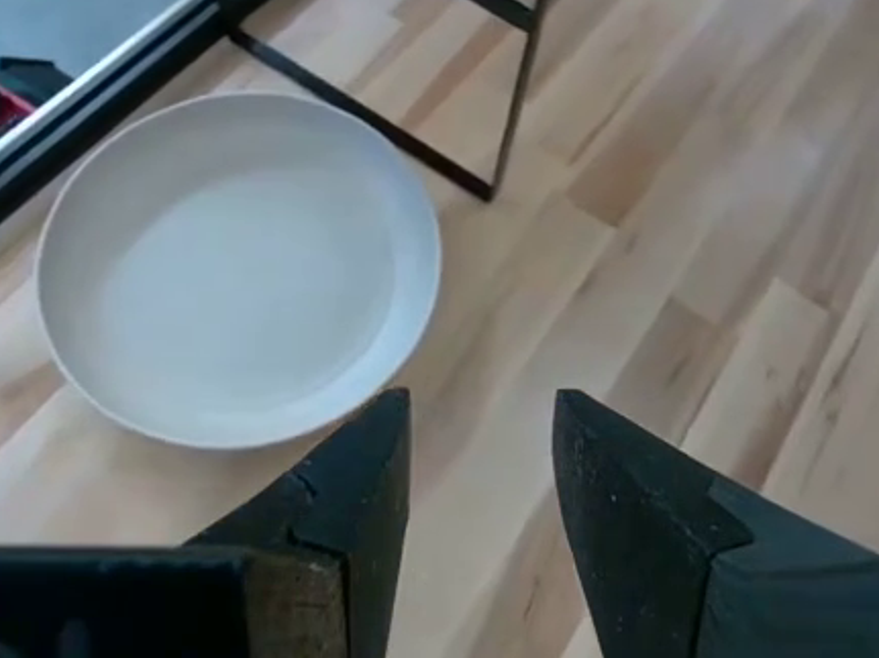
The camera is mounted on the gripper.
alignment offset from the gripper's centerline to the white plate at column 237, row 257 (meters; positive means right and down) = (-0.117, 0.044)
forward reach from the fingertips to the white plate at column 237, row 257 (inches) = 9.9
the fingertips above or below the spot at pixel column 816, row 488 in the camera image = above
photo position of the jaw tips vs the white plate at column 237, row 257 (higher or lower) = lower
